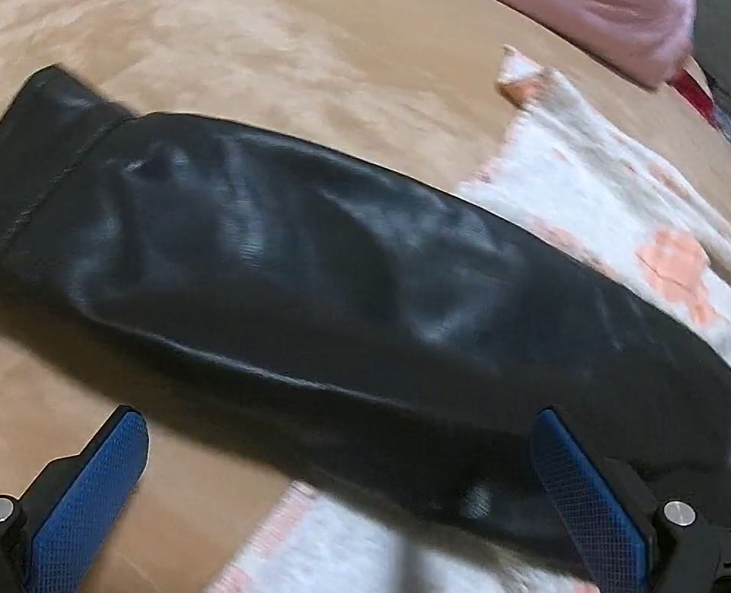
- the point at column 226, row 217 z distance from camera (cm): 15
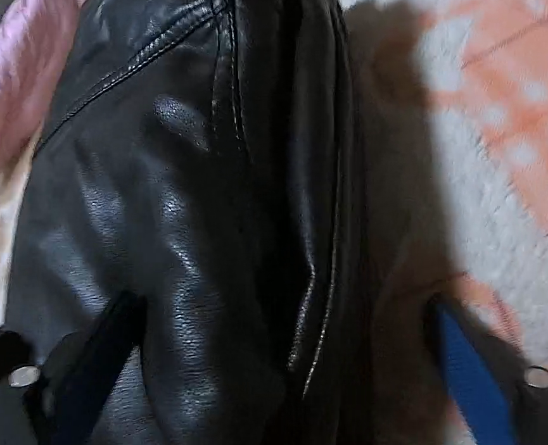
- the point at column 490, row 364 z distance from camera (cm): 7
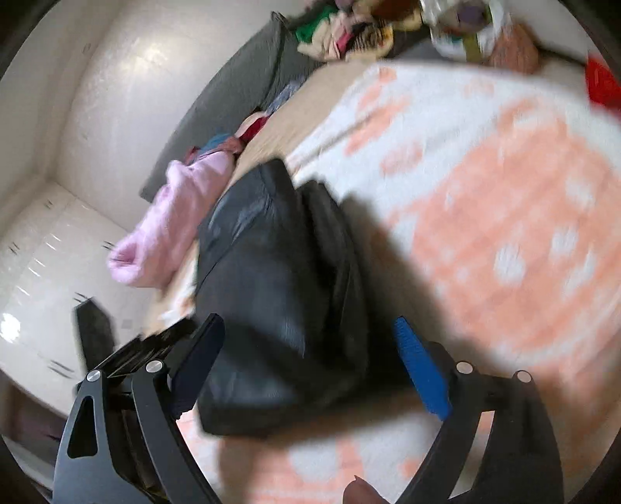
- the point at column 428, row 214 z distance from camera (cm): 20
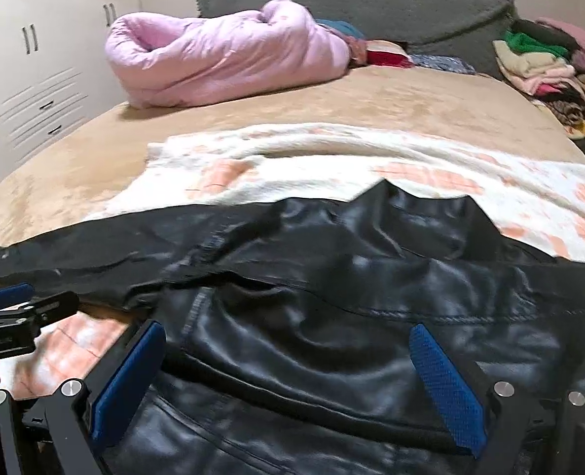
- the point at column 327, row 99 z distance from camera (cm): 83
